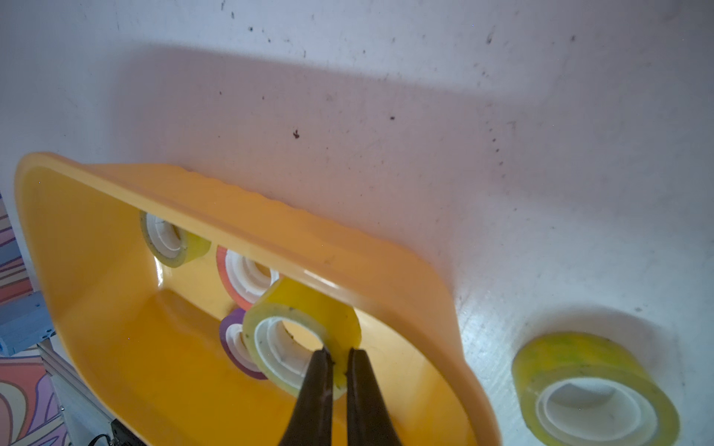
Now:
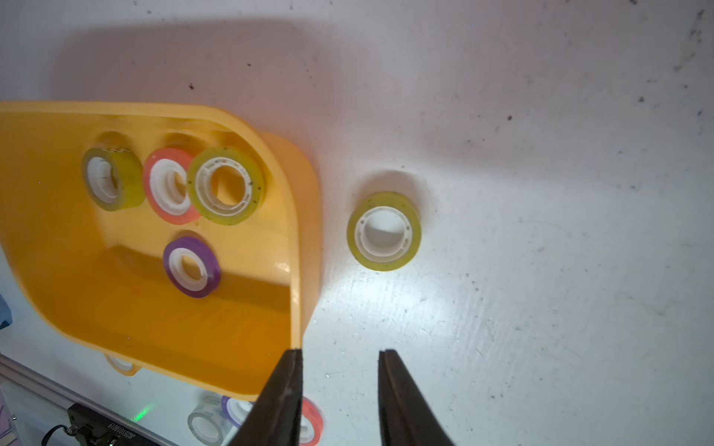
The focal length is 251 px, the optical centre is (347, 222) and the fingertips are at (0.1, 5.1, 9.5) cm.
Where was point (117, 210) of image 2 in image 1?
[176, 267]
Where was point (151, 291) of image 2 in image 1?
[199, 348]
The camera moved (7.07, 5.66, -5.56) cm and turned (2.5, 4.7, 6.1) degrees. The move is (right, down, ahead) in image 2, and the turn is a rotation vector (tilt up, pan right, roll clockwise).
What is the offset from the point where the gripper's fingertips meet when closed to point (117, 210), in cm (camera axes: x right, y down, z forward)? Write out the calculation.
In image 1: (176, 267)
Lens distortion: small
Without the rotation = (176, 267) rotated by (-2.5, -4.7, -6.1) degrees = (149, 302)
Disparity in y = 302 - 210 = 92 px
Pixels from centre = 302 - 222 = 80 px
Depth = (focal length × move down - pixels from centre × move ahead) / disparity = (251 × 5.66 - 80 × (-5.56)) / 92 = (1420.66 - (-444.8)) / 92 = 1865.46 / 92 = 20.3 cm
Right of the camera = (x - centre x) × depth / focal length = (117 - 347) × 20.3 / 251 = -18.6 cm
Down from the camera = (y - centre y) × depth / focal length = (210 - 222) × 20.3 / 251 = -1.0 cm
Offset = (right, down, depth) - fingertips = (-18.6, -1.0, 20.3) - (0.1, 5.1, 9.5) = (-18.7, -6.1, 10.8) cm
If I closed now, would that point be between the fingertips? no
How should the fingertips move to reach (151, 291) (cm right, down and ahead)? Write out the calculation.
In image 1: (199, 348)
Lens distortion: small
Without the rotation = (199, 348) rotated by (-2.5, -4.7, -6.1) degrees = (182, 387)
Disparity in y = 387 - 291 = 96 px
Pixels from centre = 387 - 222 = 165 px
Depth = (focal length × move down - pixels from centre × move ahead) / disparity = (251 × 5.66 - 165 × (-5.56)) / 96 = (1420.66 - (-917.4)) / 96 = 2338.06 / 96 = 24.4 cm
Right of the camera ≈ -19.1 cm
Down from the camera ≈ 6.3 cm
Offset = (right, down, depth) - fingertips = (-19.1, 6.3, 24.4) - (0.1, 5.1, 9.5) = (-19.2, 1.2, 14.9) cm
If I closed now, would that point be between the fingertips? no
